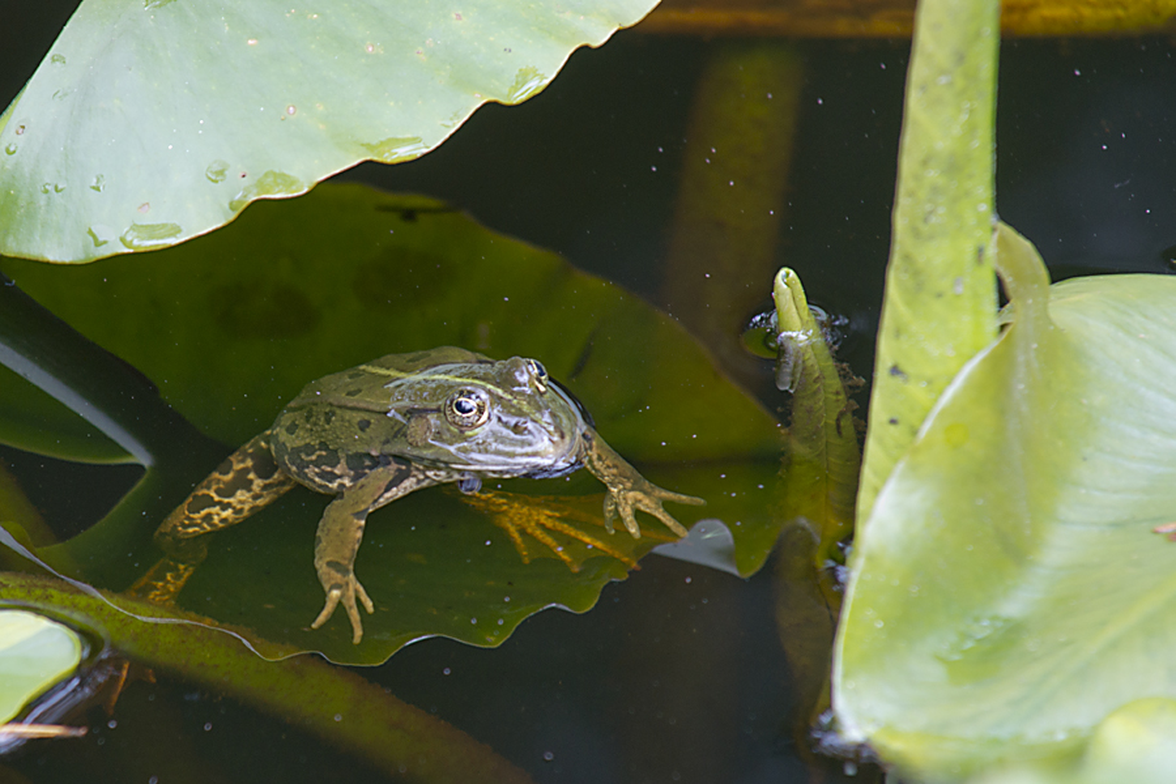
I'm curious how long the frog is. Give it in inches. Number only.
2.7
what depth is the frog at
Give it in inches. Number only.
6.3
